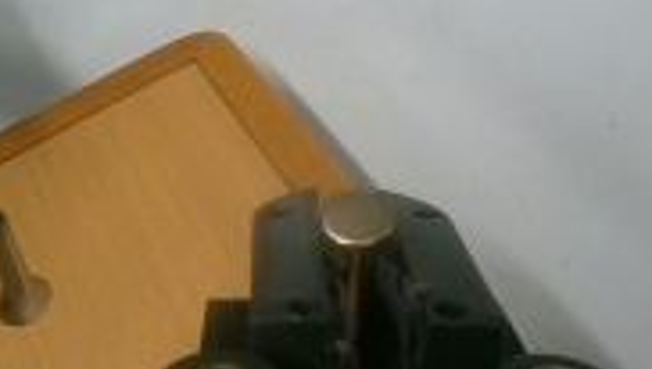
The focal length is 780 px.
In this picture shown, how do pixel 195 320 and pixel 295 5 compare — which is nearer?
pixel 195 320

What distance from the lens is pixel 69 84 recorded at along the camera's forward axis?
198mm

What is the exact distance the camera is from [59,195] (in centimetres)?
15.0

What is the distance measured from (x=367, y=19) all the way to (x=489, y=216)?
0.061m

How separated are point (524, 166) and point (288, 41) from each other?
2.60 inches

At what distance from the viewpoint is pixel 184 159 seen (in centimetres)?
14.8

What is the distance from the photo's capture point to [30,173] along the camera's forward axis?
0.154 metres

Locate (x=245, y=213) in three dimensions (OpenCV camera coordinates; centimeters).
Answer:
(-1.5, 0.5, 13.8)

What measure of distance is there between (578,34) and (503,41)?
0.050ft

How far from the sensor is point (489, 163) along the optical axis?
0.515 ft

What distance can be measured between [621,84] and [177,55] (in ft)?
0.296

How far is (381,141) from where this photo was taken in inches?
6.53

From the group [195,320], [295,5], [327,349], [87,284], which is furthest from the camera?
[295,5]

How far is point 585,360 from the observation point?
0.131 metres

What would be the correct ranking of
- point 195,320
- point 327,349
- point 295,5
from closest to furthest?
point 327,349
point 195,320
point 295,5

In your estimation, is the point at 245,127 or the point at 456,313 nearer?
the point at 456,313

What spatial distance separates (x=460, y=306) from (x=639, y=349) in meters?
0.069

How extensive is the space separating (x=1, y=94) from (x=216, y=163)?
0.290 feet

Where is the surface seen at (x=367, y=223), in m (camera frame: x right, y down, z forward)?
(0.004, 0.004, 0.087)

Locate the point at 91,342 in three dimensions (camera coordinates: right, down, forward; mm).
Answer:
(-38, 25, 122)

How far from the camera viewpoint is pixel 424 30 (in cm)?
18.0

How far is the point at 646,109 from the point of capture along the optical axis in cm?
15.6

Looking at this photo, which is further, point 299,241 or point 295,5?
point 295,5
